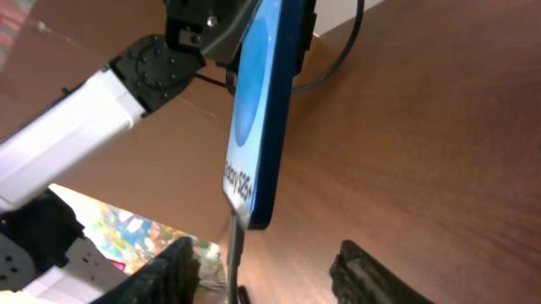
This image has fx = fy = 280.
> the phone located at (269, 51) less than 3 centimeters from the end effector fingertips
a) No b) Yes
a
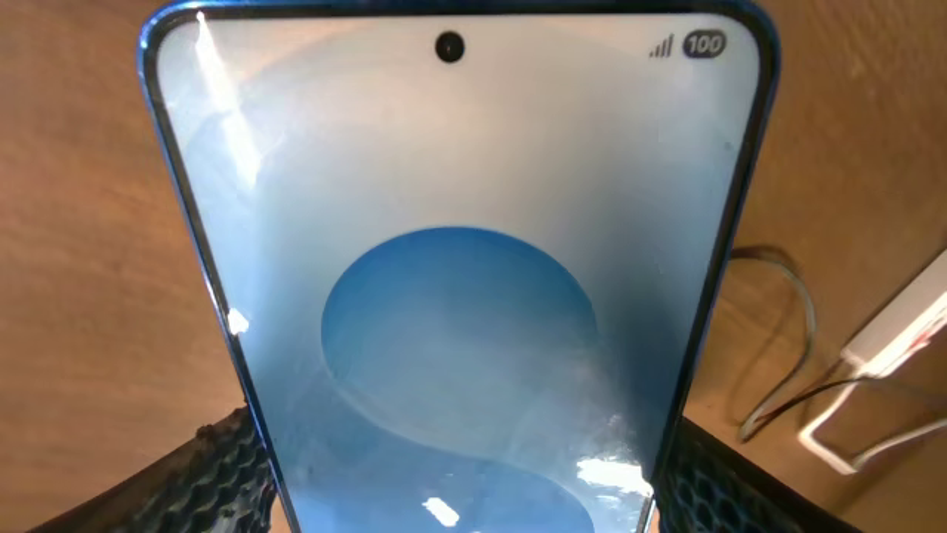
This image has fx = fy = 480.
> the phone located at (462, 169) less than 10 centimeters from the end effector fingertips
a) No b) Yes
b
